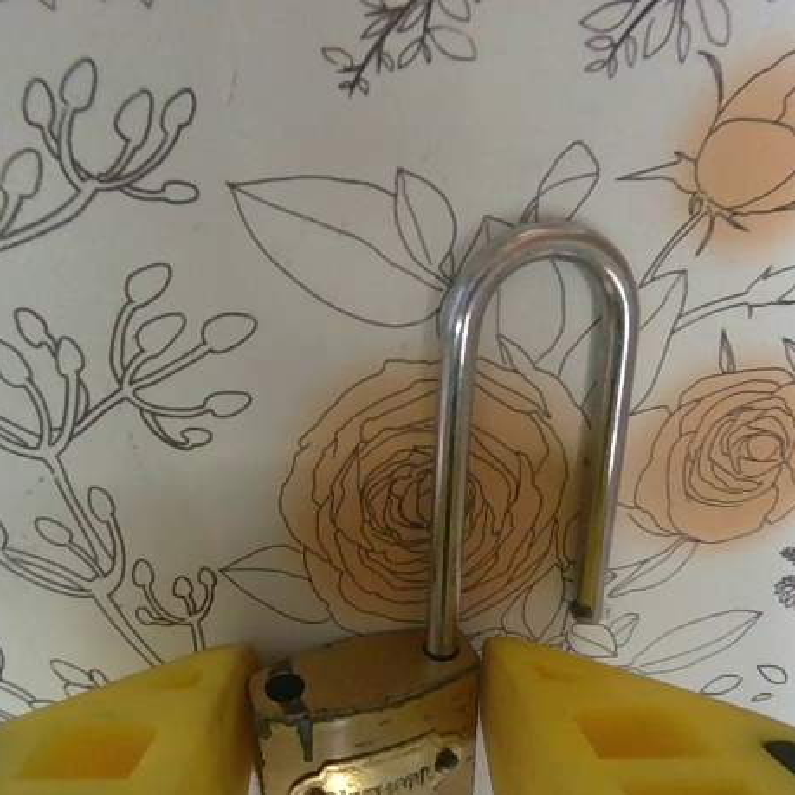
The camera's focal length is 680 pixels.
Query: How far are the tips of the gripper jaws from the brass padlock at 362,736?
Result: 1.2 centimeters.
